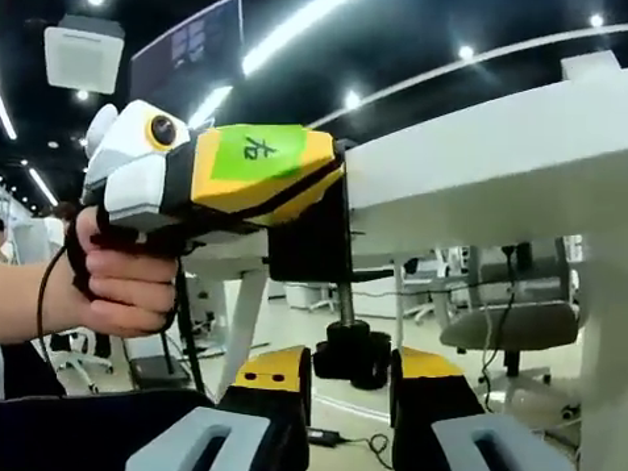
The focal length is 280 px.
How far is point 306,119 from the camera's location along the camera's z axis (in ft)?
12.99

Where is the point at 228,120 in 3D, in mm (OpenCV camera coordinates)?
(-1359, -1721, 3872)

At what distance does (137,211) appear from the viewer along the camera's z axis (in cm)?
9.3

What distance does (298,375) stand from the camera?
3.34 inches

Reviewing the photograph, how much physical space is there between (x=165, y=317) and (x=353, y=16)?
2.98 metres

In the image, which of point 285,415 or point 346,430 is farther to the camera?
point 346,430

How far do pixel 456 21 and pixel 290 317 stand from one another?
12.884 ft

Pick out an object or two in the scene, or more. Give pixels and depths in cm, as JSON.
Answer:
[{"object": "fixture", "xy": [311, 244], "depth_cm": 12.4}, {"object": "black knob", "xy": [354, 355], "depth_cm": 11.2}]

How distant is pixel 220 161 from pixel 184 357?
211.1 cm

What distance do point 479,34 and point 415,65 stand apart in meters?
0.90

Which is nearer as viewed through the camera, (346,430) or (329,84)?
(346,430)

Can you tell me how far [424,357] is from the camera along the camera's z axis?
0.09 metres

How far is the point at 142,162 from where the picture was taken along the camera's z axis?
9.0 cm

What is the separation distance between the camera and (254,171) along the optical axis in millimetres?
85

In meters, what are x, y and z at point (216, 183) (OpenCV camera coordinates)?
(-0.032, -0.016, 0.086)

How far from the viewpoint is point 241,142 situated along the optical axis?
8.6 cm

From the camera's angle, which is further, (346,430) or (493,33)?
(493,33)

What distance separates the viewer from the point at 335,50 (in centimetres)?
262.0
